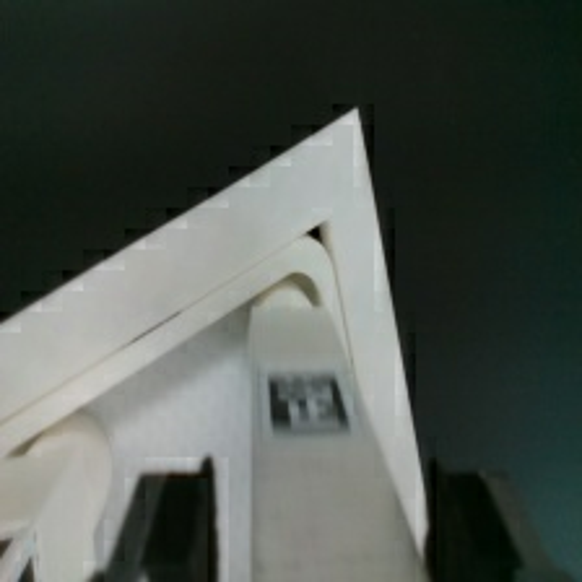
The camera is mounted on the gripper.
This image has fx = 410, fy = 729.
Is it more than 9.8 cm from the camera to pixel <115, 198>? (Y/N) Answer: Y
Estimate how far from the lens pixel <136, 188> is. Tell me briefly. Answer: Depth: 18.7 cm.
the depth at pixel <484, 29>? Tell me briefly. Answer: It's 20.1 cm away.
